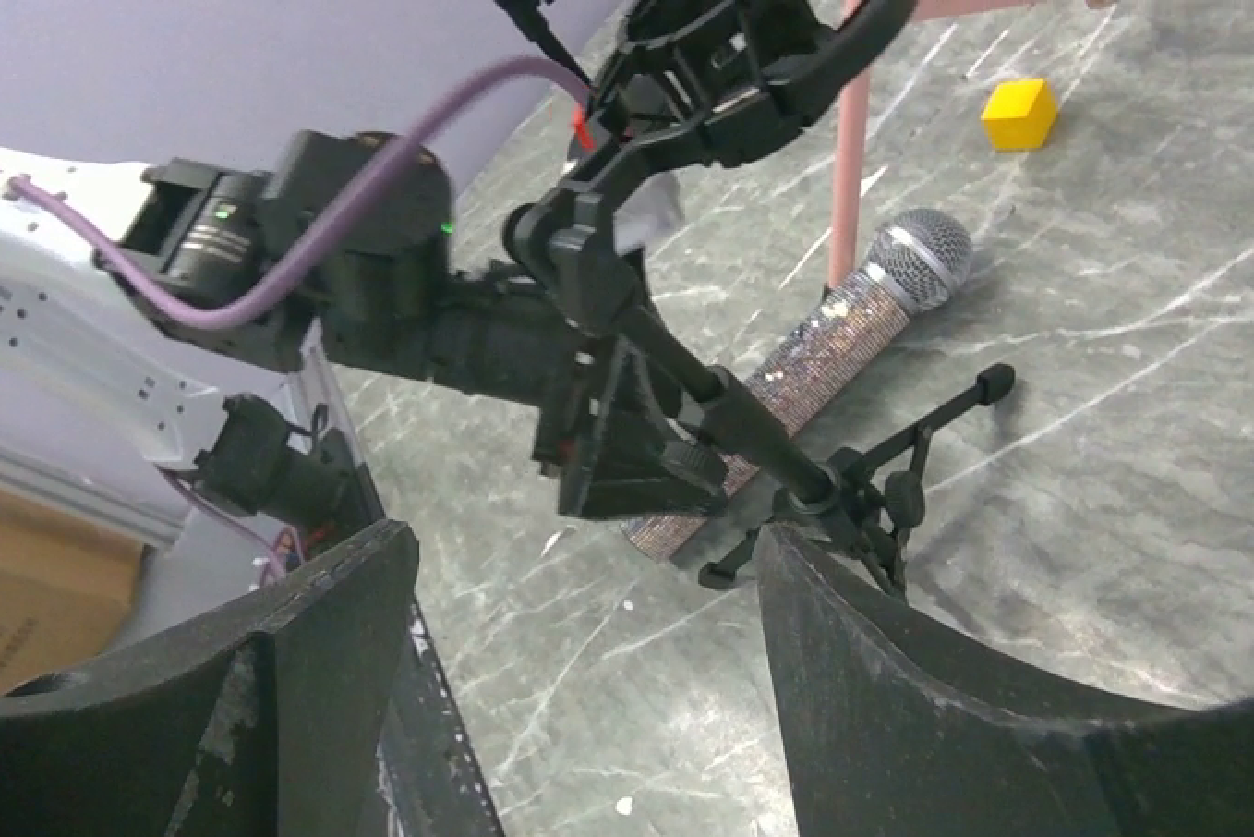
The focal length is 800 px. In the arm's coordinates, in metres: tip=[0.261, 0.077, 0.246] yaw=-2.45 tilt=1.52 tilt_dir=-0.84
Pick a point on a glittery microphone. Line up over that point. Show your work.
Glittery microphone: pixel (909, 278)
Spot straight below the gripper: (993, 787)
Offset right in the image ≈ 0.035 m, ignoring height (the point only appears left of the landing spot because of the viewpoint)
Offset up in the image ≈ 0.222 m
Image right, in the arm's axes = (cos(yaw), sin(yaw)) = (cos(-2.45), sin(-2.45)) = (-0.770, -0.638)
Image up, in the arm's axes = (-sin(yaw), cos(yaw)) = (0.638, -0.770)
Move = offset right × image right + offset up × image up = 0.035 × (-0.770, -0.638) + 0.222 × (0.638, -0.770) = (0.115, -0.193) m
Goal = tip + move = (0.261, 0.077) + (0.115, -0.193) = (0.376, -0.116) m
Length of the move = √(0.115² + (-0.193)²) = 0.225 m
Lined up before moving (within 0.02 m)? 0.225 ≥ 0.02, so no
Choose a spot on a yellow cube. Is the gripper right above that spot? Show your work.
Yellow cube: pixel (1024, 109)
Spot straight below the gripper: (993, 787)
Offset right in the image ≈ 0.111 m
Offset up in the image ≈ 0.308 m
Image right, in the arm's axes = (cos(yaw), sin(yaw)) = (cos(-2.45), sin(-2.45)) = (-0.770, -0.638)
Image up, in the arm's axes = (-sin(yaw), cos(yaw)) = (0.638, -0.770)
Move = offset right × image right + offset up × image up = 0.111 × (-0.770, -0.638) + 0.308 × (0.638, -0.770) = (0.111, -0.308) m
Goal = tip + move = (0.261, 0.077) + (0.111, -0.308) = (0.372, -0.231) m
Length of the move = √(0.111² + (-0.308)²) = 0.327 m
Lined up (within 0.02 m)? 0.327 ≥ 0.02, so no
